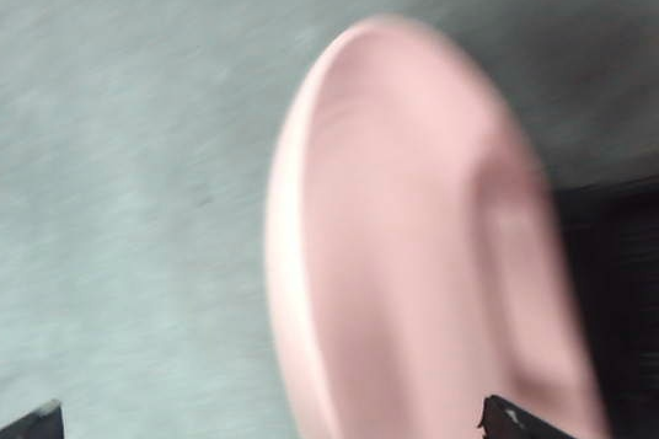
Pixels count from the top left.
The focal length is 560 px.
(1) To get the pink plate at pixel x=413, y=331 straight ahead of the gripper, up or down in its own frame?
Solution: down
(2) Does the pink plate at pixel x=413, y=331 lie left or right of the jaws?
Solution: right
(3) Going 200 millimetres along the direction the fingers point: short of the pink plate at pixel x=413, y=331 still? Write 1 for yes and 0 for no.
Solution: 0
